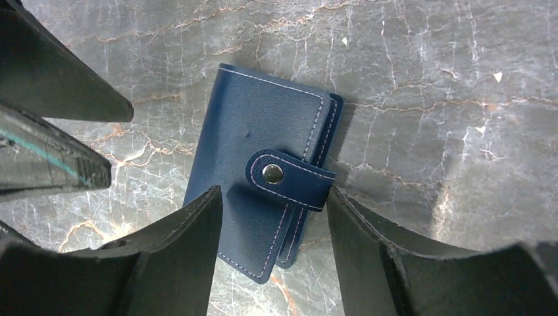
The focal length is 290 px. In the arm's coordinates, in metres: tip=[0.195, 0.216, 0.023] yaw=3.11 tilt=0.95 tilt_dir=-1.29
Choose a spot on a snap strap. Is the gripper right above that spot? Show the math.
Snap strap: pixel (290, 178)
Where the gripper would land: (274, 190)
Offset right in the picture ~ 0.012 m
Offset up in the picture ~ 0.007 m
Picture right, in the arm's axes = (cos(yaw), sin(yaw)) = (cos(3.11), sin(3.11)) = (-1.000, 0.032)
Picture up, in the arm's axes = (-sin(yaw), cos(yaw)) = (-0.032, -1.000)
Move = offset right * picture right + offset up * picture up = 0.012 * (-1.000, 0.032) + 0.007 * (-0.032, -1.000) = (-0.012, -0.007) m
Goal = tip + move = (0.195, 0.216) + (-0.012, -0.007) = (0.183, 0.209) m
Length of the move = sqrt((-0.012)**2 + (-0.007)**2) = 0.014 m
Lined up (within 0.02 m)? 0.014 < 0.02, so yes
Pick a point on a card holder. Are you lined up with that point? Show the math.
Card holder: pixel (256, 126)
Where the gripper would land: (274, 190)
Offset right in the picture ~ -0.009 m
Offset up in the picture ~ 0.035 m
Picture right, in the arm's axes = (cos(yaw), sin(yaw)) = (cos(3.11), sin(3.11)) = (-1.000, 0.032)
Picture up, in the arm's axes = (-sin(yaw), cos(yaw)) = (-0.032, -1.000)
Move = offset right * picture right + offset up * picture up = -0.009 * (-1.000, 0.032) + 0.035 * (-0.032, -1.000) = (0.008, -0.035) m
Goal = tip + move = (0.195, 0.216) + (0.008, -0.035) = (0.203, 0.181) m
Length of the move = sqrt(0.008**2 + (-0.035)**2) = 0.036 m
Lined up (within 0.02 m)? 0.036 >= 0.02, so no
